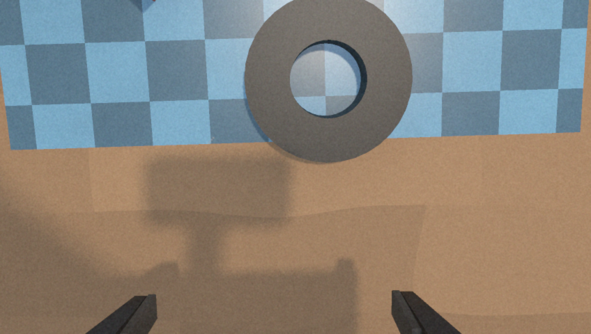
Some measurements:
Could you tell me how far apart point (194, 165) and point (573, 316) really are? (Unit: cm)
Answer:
About 19.9cm
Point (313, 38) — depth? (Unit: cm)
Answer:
About 20.0cm
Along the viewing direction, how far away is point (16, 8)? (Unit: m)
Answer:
About 0.214m
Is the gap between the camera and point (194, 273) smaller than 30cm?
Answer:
Yes
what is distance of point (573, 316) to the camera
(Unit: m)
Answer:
About 0.242m
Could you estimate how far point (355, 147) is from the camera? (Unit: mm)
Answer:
About 207mm
